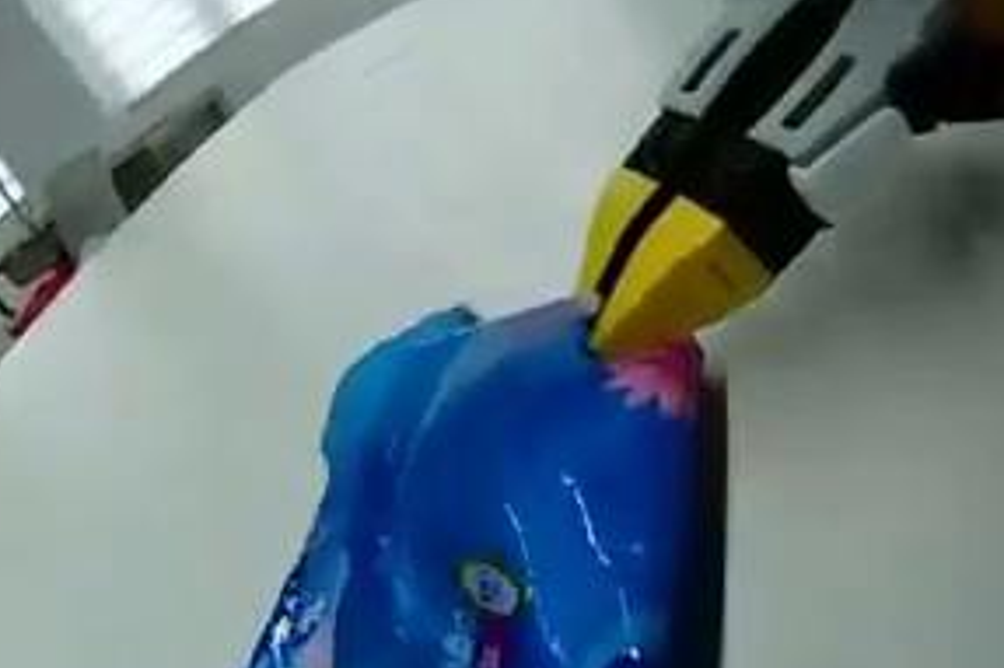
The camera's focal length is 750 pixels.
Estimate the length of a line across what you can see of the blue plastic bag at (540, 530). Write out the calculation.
Physical size: about 8.4 cm
Endpoints: (322, 497), (688, 554)
Size in the image = sqrt((688 - 322)^2 + (554 - 497)^2) = 370 px
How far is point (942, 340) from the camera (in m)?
0.175
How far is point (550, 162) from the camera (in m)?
0.380
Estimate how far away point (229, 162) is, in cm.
93.9
